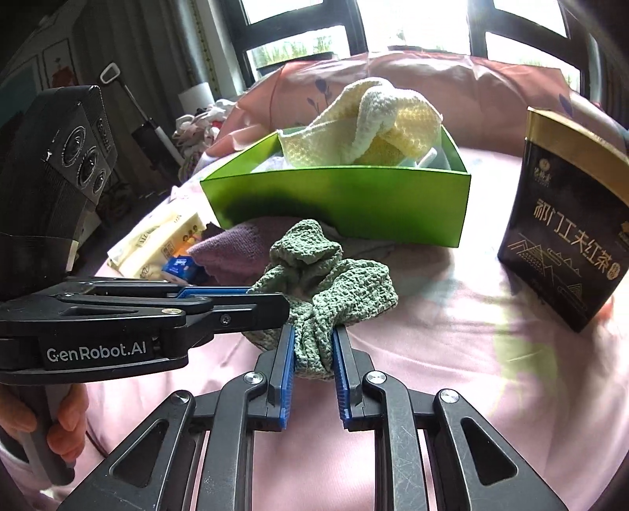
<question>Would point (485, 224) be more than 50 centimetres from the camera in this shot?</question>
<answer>no</answer>
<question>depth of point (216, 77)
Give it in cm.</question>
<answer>approximately 96 centimetres</answer>
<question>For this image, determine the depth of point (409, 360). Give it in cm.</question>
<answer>approximately 14 centimetres</answer>
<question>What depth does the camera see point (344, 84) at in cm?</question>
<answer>approximately 43 centimetres</answer>
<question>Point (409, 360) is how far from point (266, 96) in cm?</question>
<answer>approximately 67 centimetres</answer>
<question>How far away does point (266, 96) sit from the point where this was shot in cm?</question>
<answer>approximately 52 centimetres</answer>
